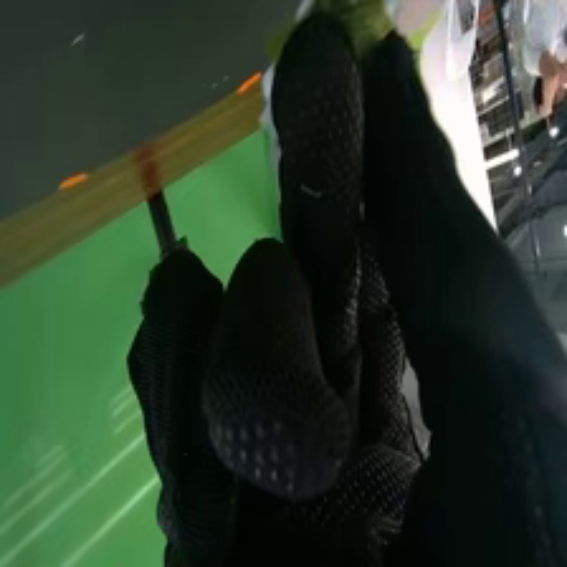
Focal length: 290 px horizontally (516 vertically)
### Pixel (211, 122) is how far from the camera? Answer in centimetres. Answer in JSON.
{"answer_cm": 28.0}

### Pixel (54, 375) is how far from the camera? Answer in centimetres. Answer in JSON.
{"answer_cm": 98.4}

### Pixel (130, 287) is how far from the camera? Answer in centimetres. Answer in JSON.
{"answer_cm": 106.8}

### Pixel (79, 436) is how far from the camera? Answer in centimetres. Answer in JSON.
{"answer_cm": 101.5}

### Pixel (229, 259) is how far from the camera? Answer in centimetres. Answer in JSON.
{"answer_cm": 116.2}

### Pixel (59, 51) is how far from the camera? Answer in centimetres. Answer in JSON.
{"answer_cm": 12.7}

